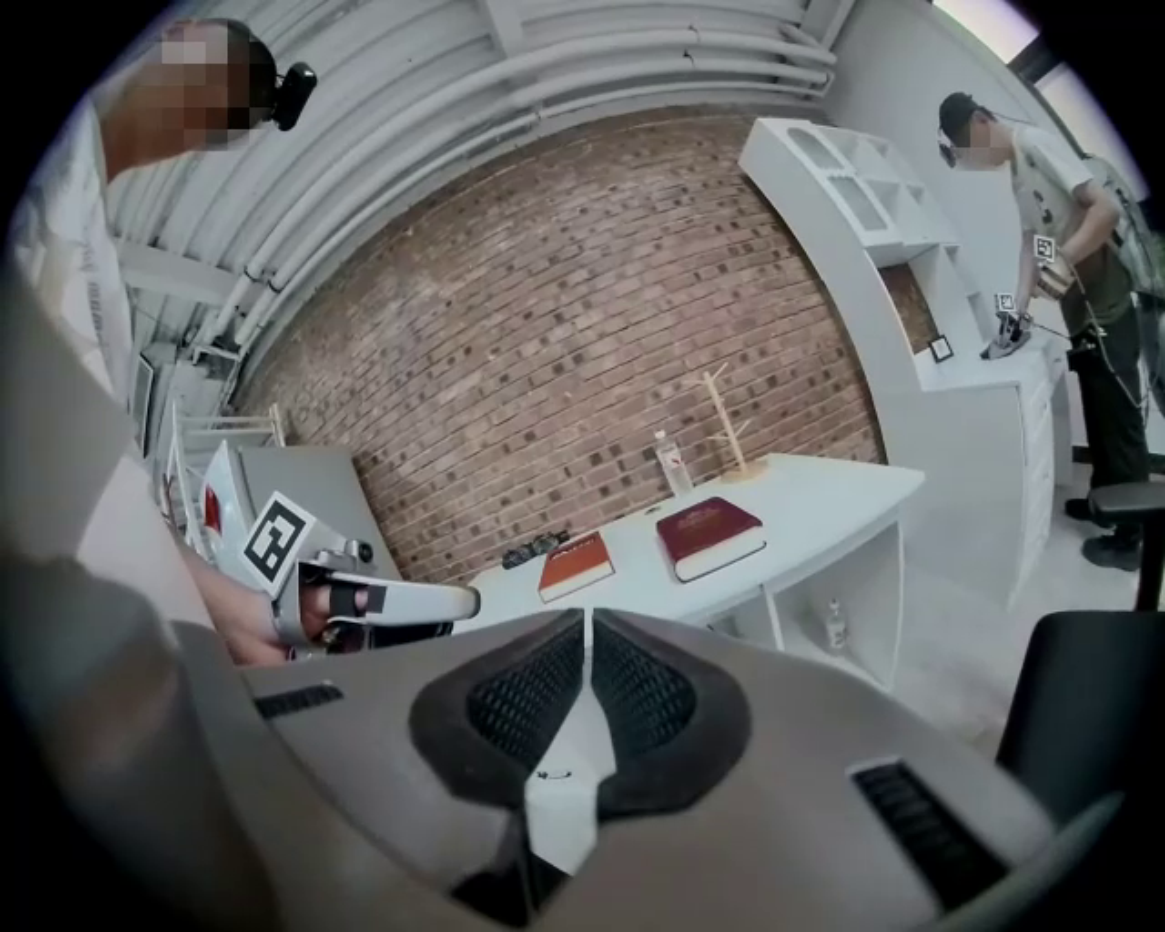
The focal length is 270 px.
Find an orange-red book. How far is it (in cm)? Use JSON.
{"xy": [576, 565], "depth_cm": 61.1}
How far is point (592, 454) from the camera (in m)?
0.966
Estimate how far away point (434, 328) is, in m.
0.971
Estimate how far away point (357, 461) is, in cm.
107.4
